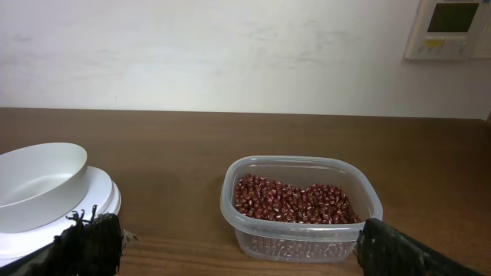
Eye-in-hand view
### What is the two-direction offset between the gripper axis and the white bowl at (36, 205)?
You'd move 20.2 cm to the left and 8.9 cm down.

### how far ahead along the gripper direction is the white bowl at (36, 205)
Around 11.7 cm to go.

